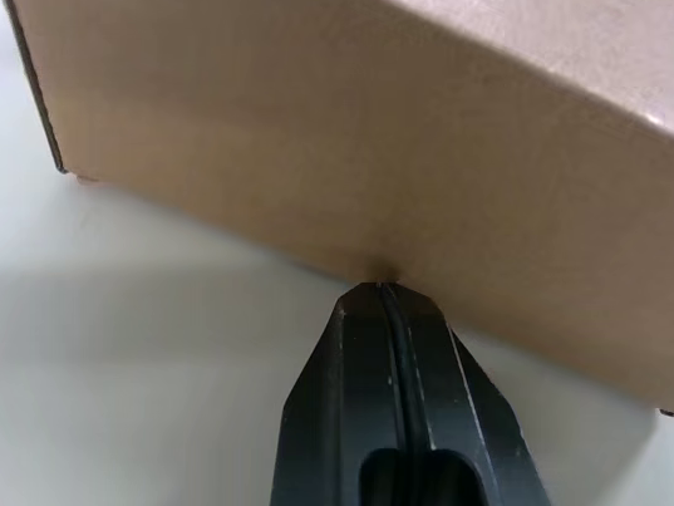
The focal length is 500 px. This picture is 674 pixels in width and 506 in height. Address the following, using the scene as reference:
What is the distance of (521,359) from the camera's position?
4.39 inches

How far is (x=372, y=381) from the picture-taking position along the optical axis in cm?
6.3

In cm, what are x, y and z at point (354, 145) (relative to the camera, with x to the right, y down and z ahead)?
(0.3, -1.6, 7.4)

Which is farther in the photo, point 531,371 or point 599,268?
point 531,371

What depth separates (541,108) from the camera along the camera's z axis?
61 millimetres

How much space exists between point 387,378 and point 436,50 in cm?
4.1

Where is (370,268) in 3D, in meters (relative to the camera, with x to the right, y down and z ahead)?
(0.007, 0.003, 0.100)

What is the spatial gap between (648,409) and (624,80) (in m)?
0.092

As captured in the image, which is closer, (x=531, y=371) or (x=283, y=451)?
(x=283, y=451)

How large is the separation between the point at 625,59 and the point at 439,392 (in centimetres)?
5.0

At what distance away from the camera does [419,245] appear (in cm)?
8.8

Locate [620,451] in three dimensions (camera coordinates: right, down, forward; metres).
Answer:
(0.066, 0.046, 0.111)

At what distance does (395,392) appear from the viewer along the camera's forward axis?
0.206 ft

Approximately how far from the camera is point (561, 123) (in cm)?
6.2

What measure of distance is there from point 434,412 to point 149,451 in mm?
60

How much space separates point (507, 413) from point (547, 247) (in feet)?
0.097

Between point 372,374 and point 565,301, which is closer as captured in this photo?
point 372,374

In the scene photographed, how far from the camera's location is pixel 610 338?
0.305ft

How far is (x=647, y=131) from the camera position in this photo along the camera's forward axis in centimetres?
6.0

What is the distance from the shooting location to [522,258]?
82mm

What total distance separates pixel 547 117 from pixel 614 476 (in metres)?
0.090
